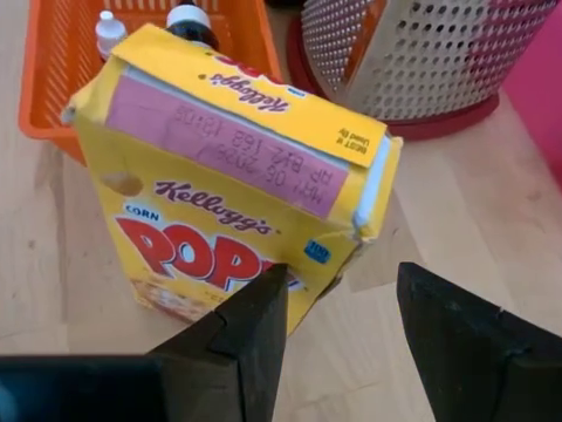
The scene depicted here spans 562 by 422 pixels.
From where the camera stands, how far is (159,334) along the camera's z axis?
0.184 m

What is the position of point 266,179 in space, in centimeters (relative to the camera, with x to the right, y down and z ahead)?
(-0.3, -0.7, 8.5)

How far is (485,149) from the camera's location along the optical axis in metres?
0.262

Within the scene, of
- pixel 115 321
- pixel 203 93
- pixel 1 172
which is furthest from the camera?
pixel 1 172

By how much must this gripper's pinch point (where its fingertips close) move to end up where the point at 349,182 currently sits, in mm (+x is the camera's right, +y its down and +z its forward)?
(-2, -26, -25)

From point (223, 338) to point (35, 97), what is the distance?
0.156 m

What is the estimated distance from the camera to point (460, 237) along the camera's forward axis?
22.9 cm

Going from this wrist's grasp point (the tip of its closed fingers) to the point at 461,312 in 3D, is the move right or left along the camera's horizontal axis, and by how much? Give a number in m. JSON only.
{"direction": "right", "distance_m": 0.017}

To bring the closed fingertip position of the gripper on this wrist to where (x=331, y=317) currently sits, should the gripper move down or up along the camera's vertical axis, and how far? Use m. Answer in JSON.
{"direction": "down", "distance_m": 0.038}

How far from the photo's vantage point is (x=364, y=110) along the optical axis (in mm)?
234

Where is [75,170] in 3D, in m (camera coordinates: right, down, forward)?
(-0.113, -0.022, 0.215)

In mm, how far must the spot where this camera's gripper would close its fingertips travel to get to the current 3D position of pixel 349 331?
105

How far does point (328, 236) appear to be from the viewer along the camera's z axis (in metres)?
0.088

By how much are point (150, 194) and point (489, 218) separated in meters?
0.217

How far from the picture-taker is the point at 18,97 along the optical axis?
0.755 ft

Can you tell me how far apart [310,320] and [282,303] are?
0.381ft

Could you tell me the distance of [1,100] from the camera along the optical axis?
22.8 centimetres

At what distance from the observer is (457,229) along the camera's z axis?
231mm

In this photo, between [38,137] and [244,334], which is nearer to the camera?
[244,334]

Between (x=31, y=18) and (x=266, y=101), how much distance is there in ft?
0.524

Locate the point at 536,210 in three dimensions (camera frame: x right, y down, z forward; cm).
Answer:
(17.3, 0.0, 24.5)

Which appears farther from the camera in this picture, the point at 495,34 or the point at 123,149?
the point at 495,34

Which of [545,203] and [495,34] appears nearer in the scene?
[495,34]

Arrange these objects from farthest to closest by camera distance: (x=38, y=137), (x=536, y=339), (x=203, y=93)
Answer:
1. (x=38, y=137)
2. (x=203, y=93)
3. (x=536, y=339)

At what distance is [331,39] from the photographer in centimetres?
21.8

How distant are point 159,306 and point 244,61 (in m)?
0.155

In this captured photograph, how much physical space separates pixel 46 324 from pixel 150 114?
0.144 m
